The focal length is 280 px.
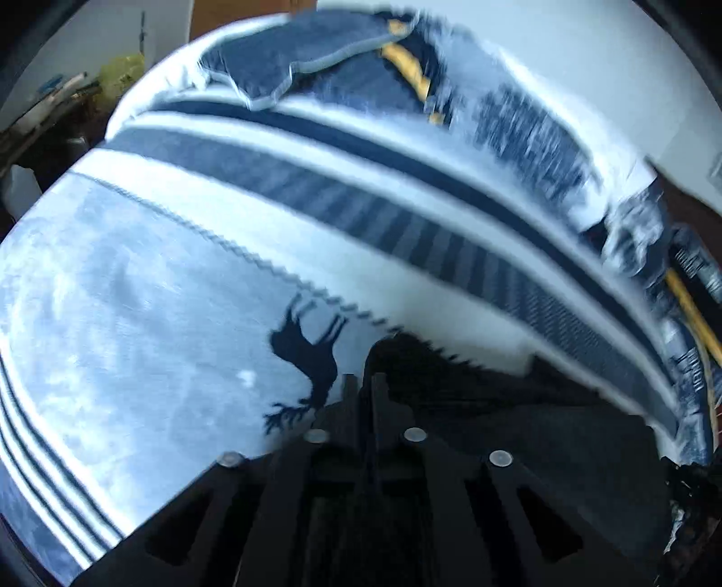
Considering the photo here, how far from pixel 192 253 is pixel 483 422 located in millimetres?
275

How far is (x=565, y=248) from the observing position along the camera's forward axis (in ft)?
1.41

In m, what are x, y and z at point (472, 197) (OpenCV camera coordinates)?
(0.179, -0.181, 0.391)

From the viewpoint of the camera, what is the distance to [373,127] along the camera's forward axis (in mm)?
443

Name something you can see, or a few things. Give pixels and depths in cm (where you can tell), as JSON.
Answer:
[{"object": "black garment", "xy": [451, 384]}, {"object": "yellow strip", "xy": [406, 68]}, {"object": "large knitted cloth", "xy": [181, 316], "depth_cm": 18.2}]

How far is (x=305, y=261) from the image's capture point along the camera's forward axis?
24.1 cm

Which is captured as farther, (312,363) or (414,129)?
(414,129)

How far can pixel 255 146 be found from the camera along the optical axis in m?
0.33

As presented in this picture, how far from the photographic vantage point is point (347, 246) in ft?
0.86

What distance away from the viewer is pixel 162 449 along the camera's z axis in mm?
132

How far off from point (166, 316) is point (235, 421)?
9.8 centimetres

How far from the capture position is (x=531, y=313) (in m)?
0.29

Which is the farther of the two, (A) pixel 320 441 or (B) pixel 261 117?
(B) pixel 261 117

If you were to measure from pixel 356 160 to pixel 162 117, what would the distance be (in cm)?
43.6

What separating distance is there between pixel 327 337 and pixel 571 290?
408 millimetres

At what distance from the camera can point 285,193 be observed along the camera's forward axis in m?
0.28

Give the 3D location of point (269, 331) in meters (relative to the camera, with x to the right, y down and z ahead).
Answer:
(-0.067, 0.015, 0.199)

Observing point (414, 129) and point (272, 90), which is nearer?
point (272, 90)
